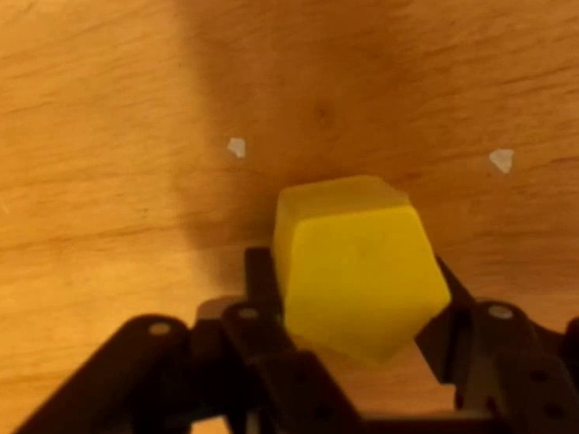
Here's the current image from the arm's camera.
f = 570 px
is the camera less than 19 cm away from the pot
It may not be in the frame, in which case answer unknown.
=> unknown
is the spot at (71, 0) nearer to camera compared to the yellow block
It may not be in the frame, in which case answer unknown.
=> no
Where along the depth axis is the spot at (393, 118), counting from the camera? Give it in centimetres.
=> 16.6 cm
